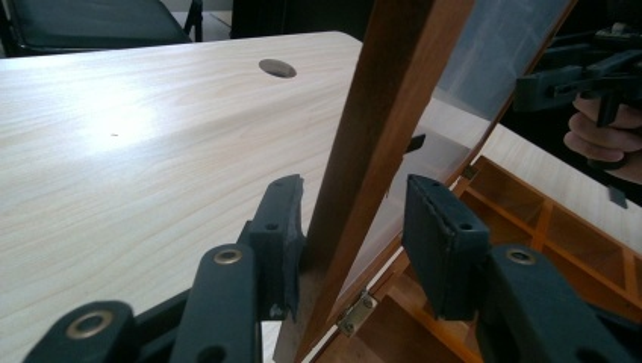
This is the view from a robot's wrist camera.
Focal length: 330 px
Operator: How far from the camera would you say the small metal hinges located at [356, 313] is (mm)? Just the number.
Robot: 152
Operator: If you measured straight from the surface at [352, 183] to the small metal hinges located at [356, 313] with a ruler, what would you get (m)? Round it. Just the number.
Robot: 0.10
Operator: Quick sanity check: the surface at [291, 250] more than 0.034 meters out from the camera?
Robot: yes
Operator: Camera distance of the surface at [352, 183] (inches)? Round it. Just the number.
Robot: 3
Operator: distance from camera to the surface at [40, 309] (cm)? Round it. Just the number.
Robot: 16
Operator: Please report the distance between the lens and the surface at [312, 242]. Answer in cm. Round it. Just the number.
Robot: 8
